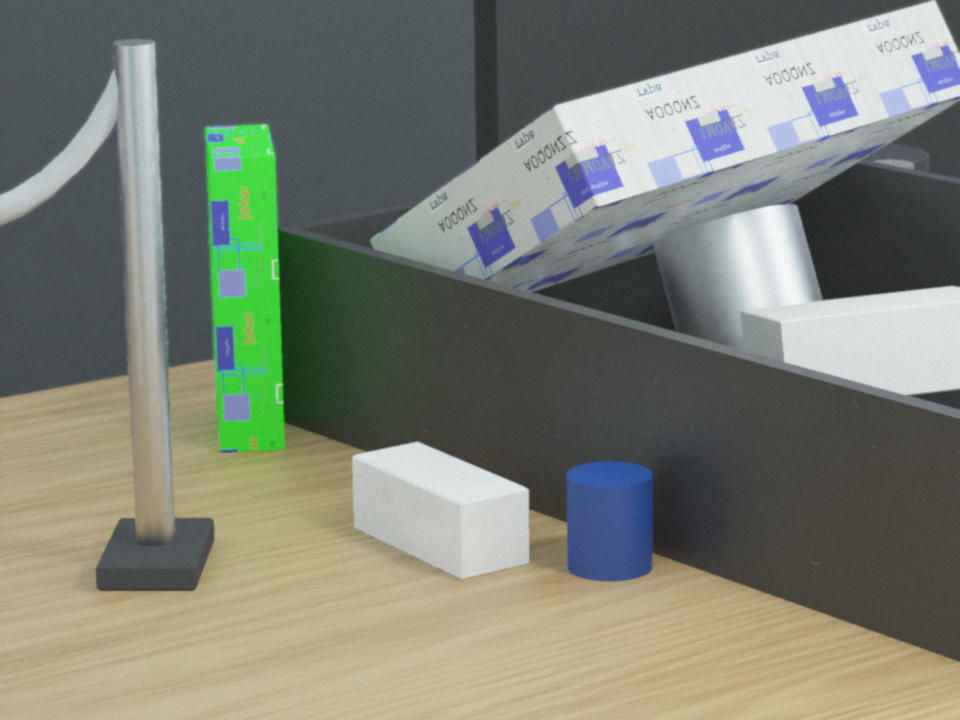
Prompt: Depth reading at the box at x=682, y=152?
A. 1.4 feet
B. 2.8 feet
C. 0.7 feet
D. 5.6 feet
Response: D

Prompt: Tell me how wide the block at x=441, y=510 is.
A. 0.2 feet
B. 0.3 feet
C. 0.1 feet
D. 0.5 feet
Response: A

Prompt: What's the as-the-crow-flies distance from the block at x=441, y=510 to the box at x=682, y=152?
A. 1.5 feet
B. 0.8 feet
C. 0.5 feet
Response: B

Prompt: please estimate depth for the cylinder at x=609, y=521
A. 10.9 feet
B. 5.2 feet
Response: B

